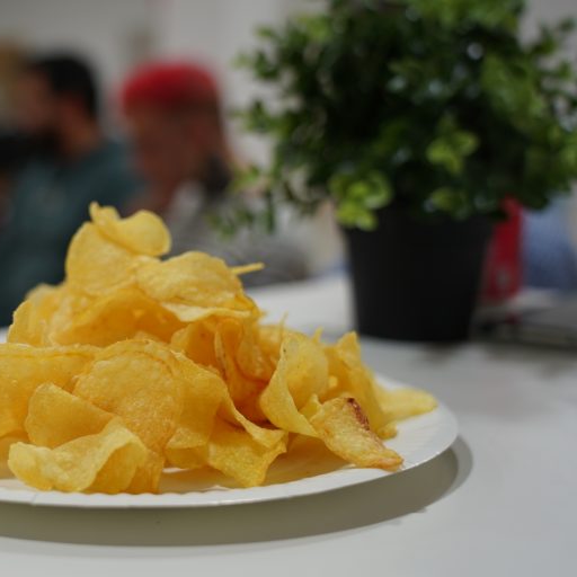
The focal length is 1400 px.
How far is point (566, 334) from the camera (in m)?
2.091
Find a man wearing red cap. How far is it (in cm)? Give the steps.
Pixel: (195, 166)
Edge pixels: (139, 69), (260, 283)
Span in the image = √((260 - 139)² + (283 - 69)²) = 246 px
Real span ≈ 58.5 cm
Distance = focal length · real span / span in the image = 1400 · 58.5 / 246 = 332.9 cm
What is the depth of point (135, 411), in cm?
154.4
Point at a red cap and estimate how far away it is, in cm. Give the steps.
Pixel: (170, 87)
Edge pixels: (121, 90), (215, 87)
Span in the image = √((215 - 121)² + (90 - 87)²) = 94 px
Real span ≈ 22.7 cm
Distance = focal length · real span / span in the image = 1400 · 22.7 / 94 = 338.1 cm
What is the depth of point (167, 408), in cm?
154.0
